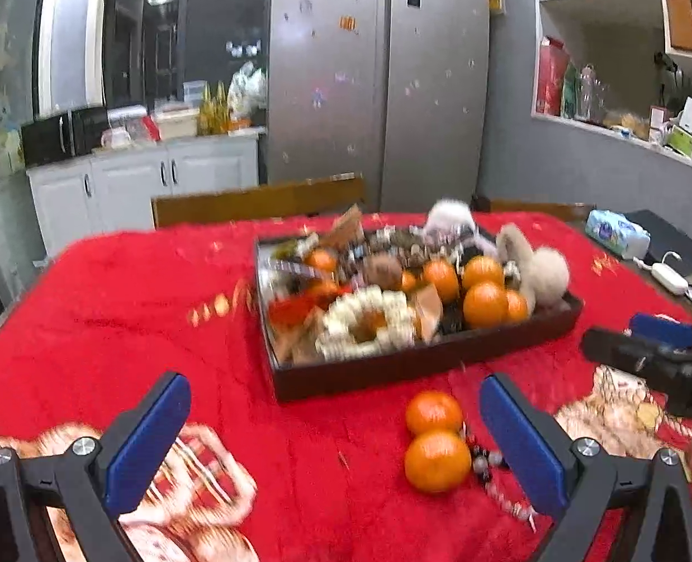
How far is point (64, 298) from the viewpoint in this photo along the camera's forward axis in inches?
12.15

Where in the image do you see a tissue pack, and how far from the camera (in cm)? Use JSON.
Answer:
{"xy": [616, 234], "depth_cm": 53.7}

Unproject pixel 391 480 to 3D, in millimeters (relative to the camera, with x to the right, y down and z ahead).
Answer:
(29, 124, 186)

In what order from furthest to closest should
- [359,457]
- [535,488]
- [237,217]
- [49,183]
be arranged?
[49,183] > [237,217] > [359,457] > [535,488]

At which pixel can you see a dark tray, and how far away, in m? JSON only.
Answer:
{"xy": [423, 365], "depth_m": 0.257}

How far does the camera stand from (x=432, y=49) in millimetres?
1080

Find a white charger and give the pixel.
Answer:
(669, 279)

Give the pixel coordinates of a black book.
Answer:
[669, 239]

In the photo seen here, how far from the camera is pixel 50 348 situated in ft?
0.784

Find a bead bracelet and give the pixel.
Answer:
[499, 482]

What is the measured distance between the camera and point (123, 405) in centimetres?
20.9

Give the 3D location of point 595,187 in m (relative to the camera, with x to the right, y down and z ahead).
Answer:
(0.816, -0.298, 0.869)

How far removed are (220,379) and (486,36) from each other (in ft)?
5.071

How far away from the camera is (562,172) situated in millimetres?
996

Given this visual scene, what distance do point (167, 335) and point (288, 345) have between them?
12.3cm

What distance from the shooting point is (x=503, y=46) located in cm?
108.3

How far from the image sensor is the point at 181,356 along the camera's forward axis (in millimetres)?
265

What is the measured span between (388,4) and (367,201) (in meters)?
0.815

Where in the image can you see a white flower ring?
(368, 323)

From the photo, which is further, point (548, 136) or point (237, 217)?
point (548, 136)

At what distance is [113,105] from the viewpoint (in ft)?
4.994

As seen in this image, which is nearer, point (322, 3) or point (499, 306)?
point (499, 306)

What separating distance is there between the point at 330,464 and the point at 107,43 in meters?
2.402
